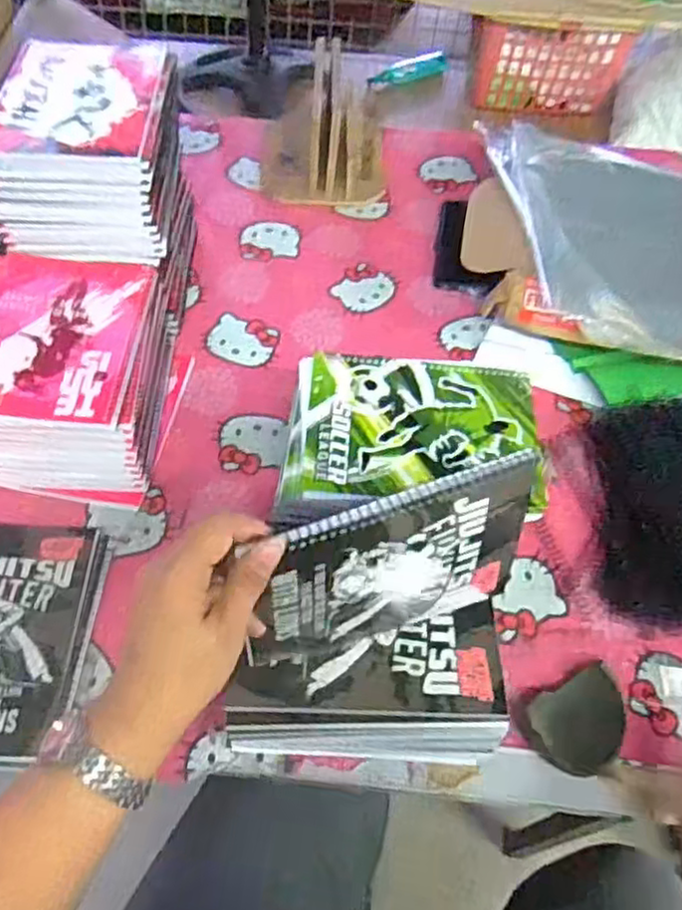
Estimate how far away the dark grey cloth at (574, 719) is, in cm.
55.5
